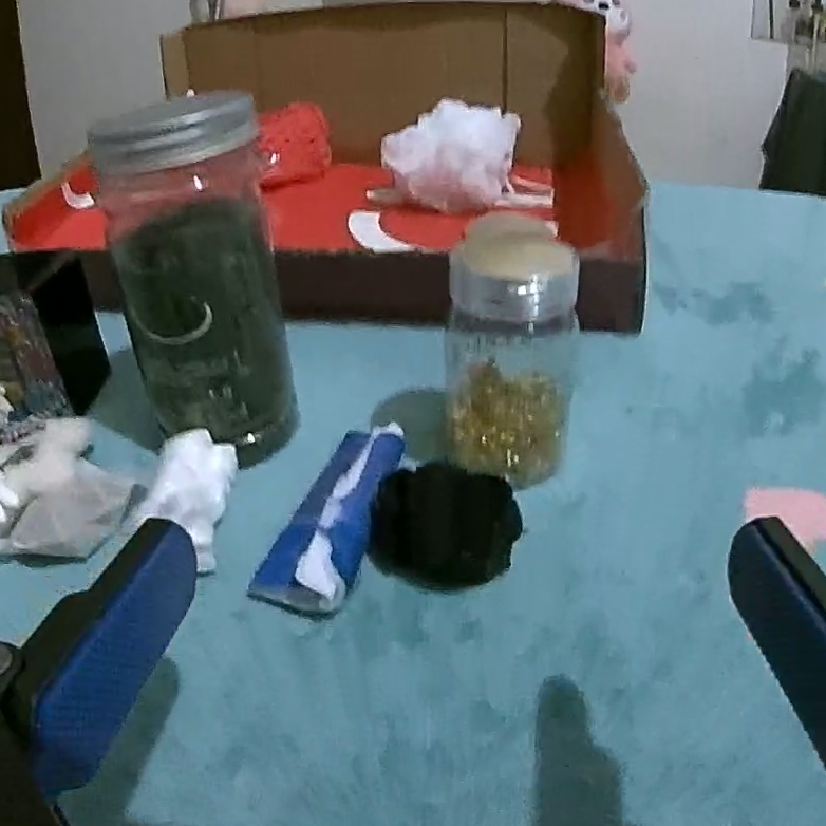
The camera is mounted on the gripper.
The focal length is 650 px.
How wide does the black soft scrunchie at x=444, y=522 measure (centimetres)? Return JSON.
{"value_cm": 4.3}
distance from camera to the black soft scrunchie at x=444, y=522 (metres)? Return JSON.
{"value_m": 0.173}
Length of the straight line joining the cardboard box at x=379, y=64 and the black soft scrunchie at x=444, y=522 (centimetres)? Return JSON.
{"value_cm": 41.9}
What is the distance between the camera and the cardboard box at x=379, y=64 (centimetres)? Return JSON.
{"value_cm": 48.7}
